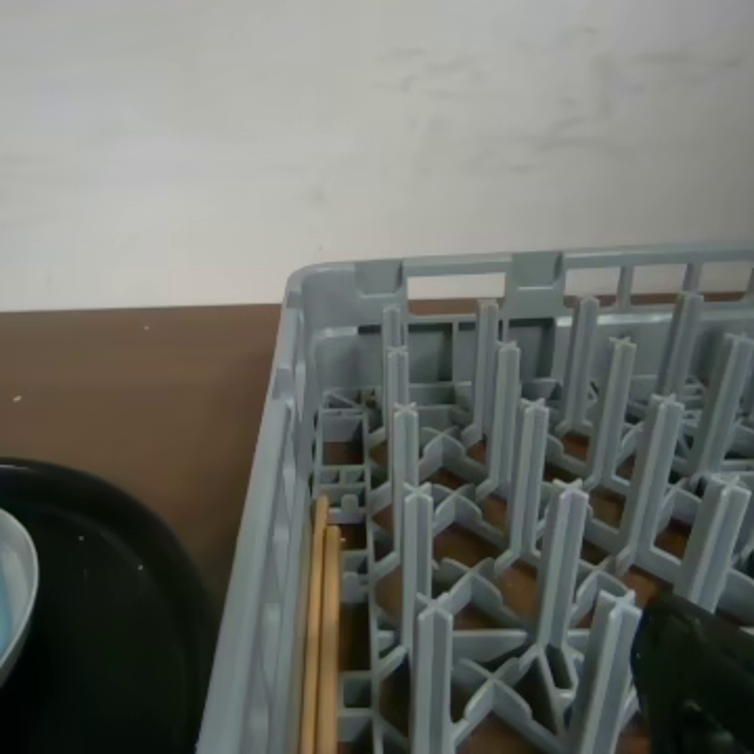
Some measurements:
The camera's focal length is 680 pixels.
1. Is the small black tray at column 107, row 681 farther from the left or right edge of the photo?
right
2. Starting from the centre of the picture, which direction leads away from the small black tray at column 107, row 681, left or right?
right
